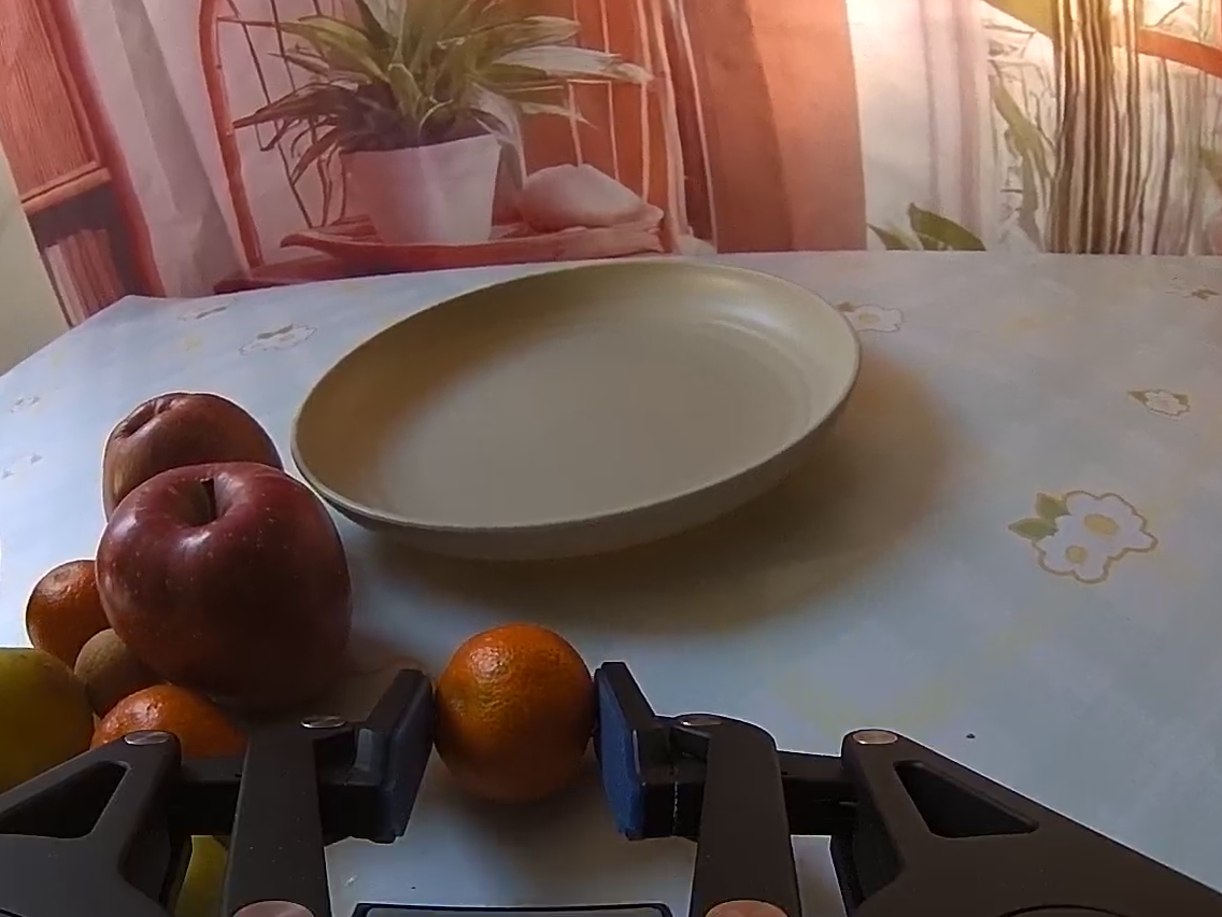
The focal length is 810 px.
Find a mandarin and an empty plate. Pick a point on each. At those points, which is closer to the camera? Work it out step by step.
Mandarin: pixel (514, 709), depth ≈ 12.9 cm
Empty plate: pixel (808, 349), depth ≈ 26.6 cm
Compare the depths: 12.9 < 26.6
Answer: mandarin
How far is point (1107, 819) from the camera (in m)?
0.118
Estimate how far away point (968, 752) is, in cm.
14.3
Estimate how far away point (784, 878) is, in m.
0.063
